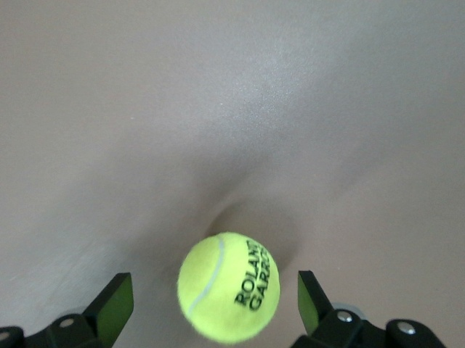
Operator: I want to know how far the yellow tennis ball located at (228, 280) is from the camera.
Robot: The depth of the yellow tennis ball located at (228, 280) is 17.0 centimeters.
Operator: Lateral offset, tool tip to the yellow tennis ball located at (228, 280)?
Robot: To line the gripper up with the yellow tennis ball located at (228, 280), it needs to move 0.7 centimeters to the right.
